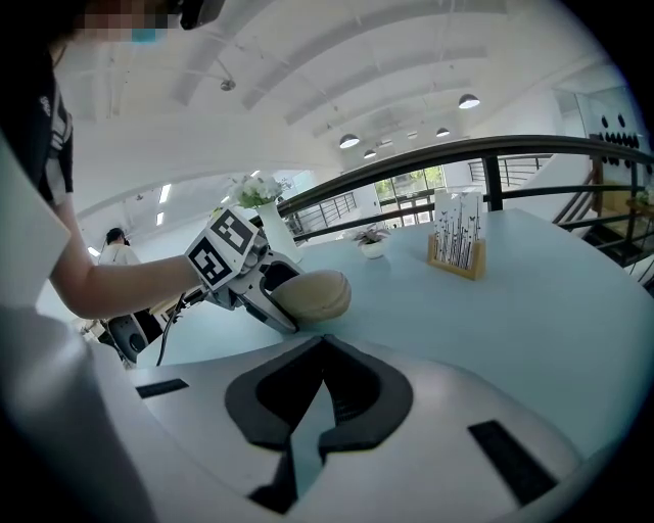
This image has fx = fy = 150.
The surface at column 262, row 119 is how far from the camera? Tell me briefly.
Depth: 2.7 metres.

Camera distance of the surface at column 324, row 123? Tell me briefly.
Roughly 3.7 metres from the viewpoint.

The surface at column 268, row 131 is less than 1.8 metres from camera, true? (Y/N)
N

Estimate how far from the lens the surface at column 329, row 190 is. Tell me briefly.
About 0.7 metres from the camera.

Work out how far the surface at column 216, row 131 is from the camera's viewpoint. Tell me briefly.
1.9 metres from the camera.

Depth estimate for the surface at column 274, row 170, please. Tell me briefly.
Roughly 3.3 metres.

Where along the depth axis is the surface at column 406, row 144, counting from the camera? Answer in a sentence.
I'd say 4.6 metres.

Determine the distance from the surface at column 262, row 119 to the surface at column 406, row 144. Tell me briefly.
Close to 4.9 metres.

